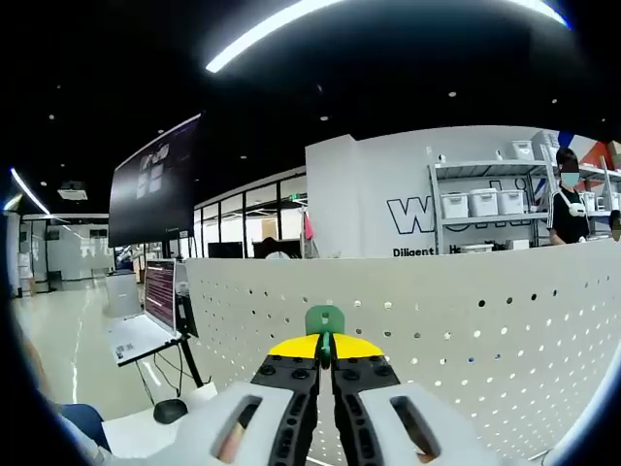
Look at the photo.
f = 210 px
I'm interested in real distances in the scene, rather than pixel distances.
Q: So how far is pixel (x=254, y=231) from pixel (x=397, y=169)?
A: 2.97 meters
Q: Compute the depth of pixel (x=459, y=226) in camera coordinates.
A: 2.09 meters
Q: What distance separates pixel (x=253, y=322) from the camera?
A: 0.23 meters
